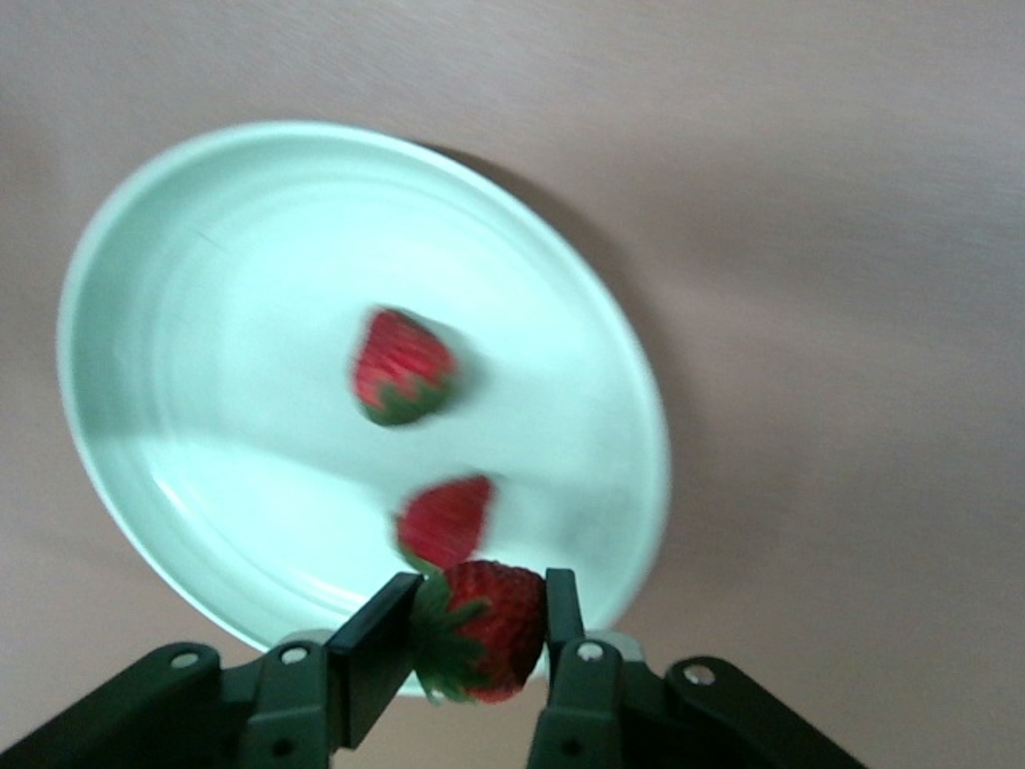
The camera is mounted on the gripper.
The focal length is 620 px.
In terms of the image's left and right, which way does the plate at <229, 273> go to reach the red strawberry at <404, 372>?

right

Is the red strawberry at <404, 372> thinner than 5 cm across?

yes

